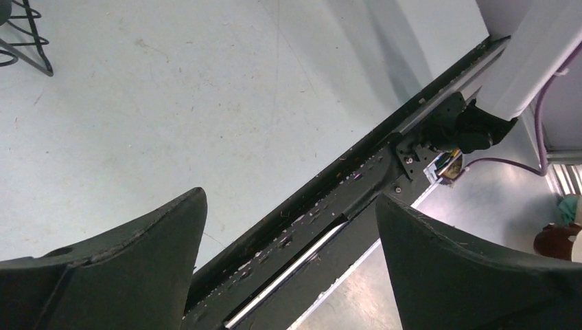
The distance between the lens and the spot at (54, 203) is 0.314 metres.
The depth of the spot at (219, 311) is 0.382 metres.
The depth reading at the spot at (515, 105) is 0.366 metres.
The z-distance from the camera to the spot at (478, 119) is 0.412 metres.
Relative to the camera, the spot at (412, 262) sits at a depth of 0.104 metres.
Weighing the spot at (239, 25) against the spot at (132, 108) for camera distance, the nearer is the spot at (132, 108).
